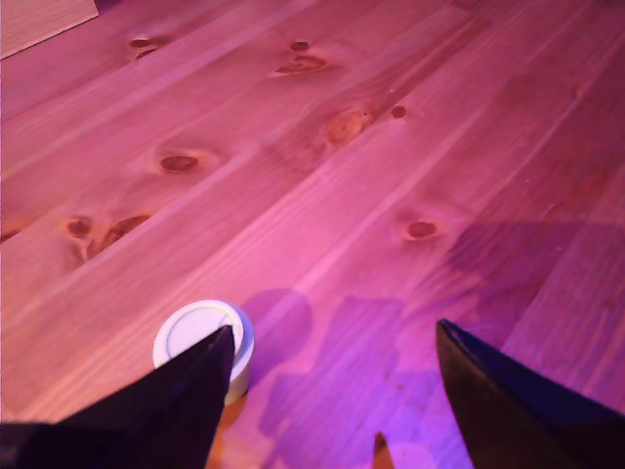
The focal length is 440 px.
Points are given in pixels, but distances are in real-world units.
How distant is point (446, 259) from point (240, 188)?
0.433 feet

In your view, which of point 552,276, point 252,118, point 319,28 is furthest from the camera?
point 319,28

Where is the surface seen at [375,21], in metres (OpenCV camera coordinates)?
(0.055, -0.200, 0.407)

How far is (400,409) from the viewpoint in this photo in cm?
19.5

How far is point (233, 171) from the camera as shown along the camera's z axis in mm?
288

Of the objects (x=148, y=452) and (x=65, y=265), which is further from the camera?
(x=65, y=265)

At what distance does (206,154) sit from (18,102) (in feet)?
0.54

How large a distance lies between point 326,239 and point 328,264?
17mm

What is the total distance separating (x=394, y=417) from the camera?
193 mm

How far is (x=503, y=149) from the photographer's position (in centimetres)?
29.7

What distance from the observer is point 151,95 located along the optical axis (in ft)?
1.12

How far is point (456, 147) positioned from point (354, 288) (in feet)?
0.44

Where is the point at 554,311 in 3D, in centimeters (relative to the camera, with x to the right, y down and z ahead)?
(12.1, 3.7, 22.4)

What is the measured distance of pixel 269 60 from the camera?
1.210 ft

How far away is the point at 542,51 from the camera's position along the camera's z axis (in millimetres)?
372

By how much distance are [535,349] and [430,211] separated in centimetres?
9.4

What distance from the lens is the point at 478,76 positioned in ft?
1.15

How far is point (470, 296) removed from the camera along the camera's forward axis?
229 millimetres

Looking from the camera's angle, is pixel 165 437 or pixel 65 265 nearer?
pixel 165 437

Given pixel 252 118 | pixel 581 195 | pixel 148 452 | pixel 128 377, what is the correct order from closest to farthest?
pixel 148 452 → pixel 128 377 → pixel 581 195 → pixel 252 118

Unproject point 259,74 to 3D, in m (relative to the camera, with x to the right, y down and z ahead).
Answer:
(-0.045, -0.132, 0.356)

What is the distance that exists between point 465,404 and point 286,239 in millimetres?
162

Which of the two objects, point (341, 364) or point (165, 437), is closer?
point (165, 437)
